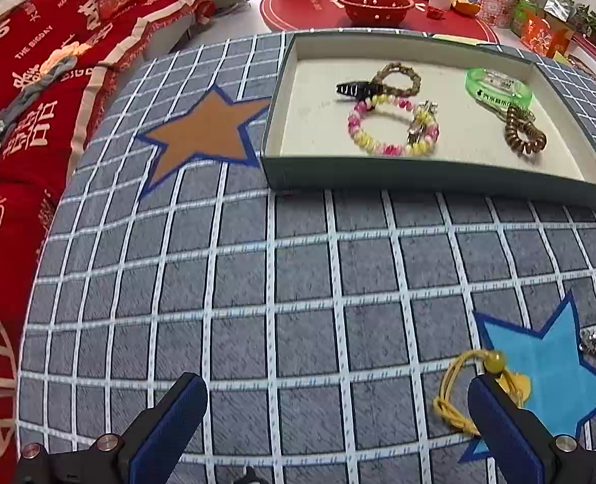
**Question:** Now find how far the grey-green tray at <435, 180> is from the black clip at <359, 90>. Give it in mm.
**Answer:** ~112 millimetres

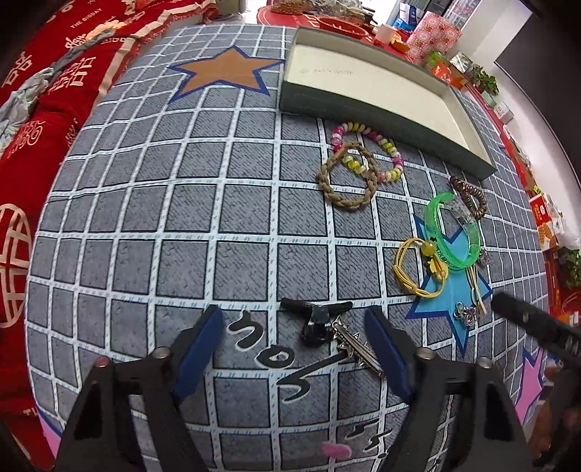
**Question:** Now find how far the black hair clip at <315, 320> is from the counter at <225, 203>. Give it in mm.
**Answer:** ~95 millimetres

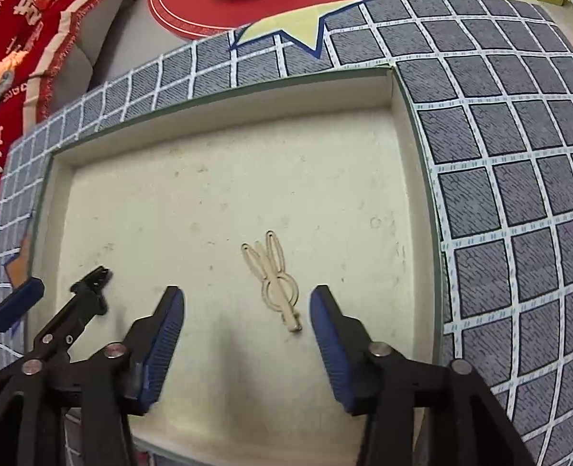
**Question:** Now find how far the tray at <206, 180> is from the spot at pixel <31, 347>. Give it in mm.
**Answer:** ~212 millimetres

